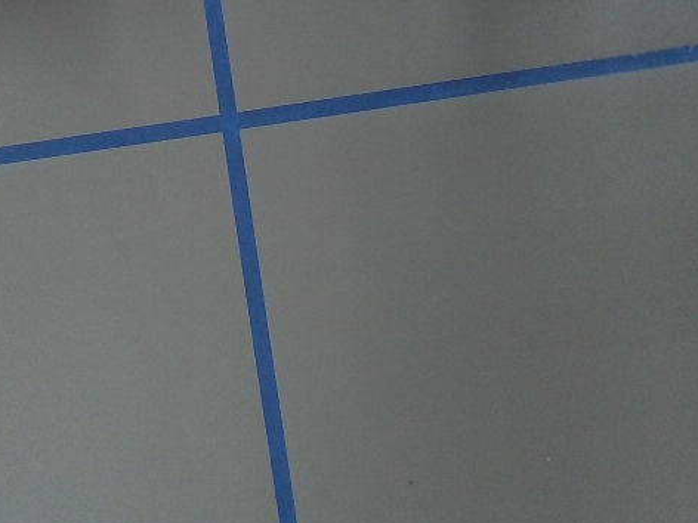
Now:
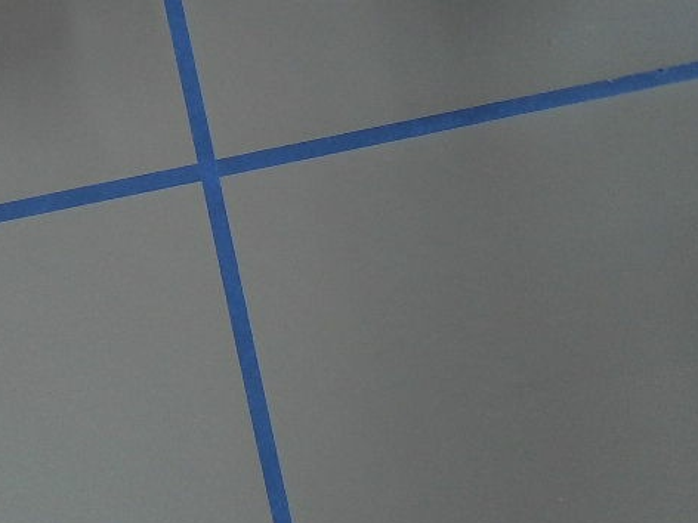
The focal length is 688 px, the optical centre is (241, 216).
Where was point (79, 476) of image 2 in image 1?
[90, 405]
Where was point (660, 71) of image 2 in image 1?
[687, 49]
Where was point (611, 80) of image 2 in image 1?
[636, 55]
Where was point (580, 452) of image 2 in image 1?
[574, 418]
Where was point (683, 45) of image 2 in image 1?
out of view
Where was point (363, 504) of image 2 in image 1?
[358, 451]
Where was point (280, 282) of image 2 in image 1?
[292, 235]
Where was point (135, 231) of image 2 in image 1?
[156, 176]
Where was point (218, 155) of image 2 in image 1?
[240, 108]
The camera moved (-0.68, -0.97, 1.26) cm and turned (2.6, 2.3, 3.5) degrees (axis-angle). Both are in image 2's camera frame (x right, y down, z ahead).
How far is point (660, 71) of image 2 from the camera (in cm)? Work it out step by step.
Same point in image 1: (687, 49)
Lens distortion: small
Corrected for the turn = (687, 49) rotated by (-2.6, -2.3, -3.5) degrees = (635, 60)
Disparity in x = 635 - 660 = -25 px
Pixels from centre = 635 - 241 = 394 px
Depth = (focal length * move right - pixels from centre * move ahead) / disparity = (688 * (-0.68) - 394 * 1.26) / (-25) = (-467.84 - 496.44) / (-25) = -964.28 / (-25) = 38.6 cm
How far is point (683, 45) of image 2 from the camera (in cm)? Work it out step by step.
Same point in image 1: out of view, so can't triangulate
Depth: about 39.2 cm
